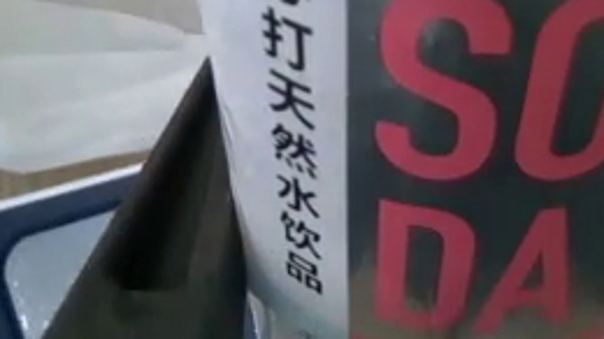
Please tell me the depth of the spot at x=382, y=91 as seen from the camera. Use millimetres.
65 mm
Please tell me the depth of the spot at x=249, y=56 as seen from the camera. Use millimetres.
71 mm
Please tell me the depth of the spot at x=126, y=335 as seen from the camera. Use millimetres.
76 mm
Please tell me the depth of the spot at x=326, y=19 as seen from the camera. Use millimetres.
63 mm
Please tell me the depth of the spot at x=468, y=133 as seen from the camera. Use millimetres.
66 mm
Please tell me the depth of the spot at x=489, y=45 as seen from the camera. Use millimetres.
60 mm
